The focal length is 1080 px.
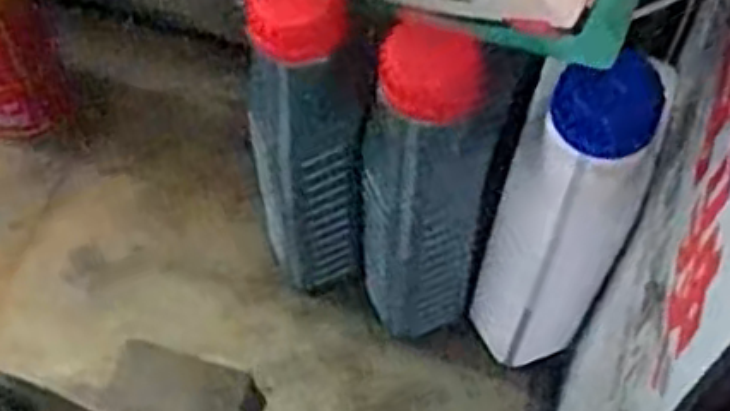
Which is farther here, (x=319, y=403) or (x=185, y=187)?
(x=185, y=187)

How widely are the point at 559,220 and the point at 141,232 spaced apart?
32.5 centimetres

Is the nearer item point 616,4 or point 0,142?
point 616,4

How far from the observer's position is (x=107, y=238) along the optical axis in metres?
0.737

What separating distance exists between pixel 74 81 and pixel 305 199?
268mm

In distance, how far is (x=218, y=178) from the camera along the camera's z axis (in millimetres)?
759

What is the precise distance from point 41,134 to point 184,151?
108 mm

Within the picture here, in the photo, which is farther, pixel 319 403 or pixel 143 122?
pixel 143 122

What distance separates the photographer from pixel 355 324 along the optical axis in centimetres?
71.3

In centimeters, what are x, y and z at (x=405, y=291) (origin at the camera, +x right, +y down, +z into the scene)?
(2.3, 5.1, 63.0)

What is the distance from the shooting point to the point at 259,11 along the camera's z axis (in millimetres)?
493

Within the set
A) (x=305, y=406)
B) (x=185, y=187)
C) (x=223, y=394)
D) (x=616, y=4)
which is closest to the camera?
(x=616, y=4)

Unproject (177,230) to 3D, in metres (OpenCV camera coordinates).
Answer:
(-0.131, 0.017, 0.742)

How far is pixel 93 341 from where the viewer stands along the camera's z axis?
0.695 meters

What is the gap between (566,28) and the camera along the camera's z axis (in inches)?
13.06

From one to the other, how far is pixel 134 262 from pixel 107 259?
0.75 inches

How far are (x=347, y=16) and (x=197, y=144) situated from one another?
1.032 ft

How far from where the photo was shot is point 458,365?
69.7 cm

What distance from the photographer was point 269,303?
0.718 m

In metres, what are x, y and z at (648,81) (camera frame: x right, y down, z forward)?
(0.119, -0.052, 0.464)

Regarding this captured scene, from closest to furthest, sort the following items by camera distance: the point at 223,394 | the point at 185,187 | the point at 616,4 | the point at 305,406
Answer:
the point at 616,4 → the point at 223,394 → the point at 305,406 → the point at 185,187

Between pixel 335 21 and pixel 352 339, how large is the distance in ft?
0.919

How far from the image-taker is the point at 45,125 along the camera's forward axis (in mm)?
780
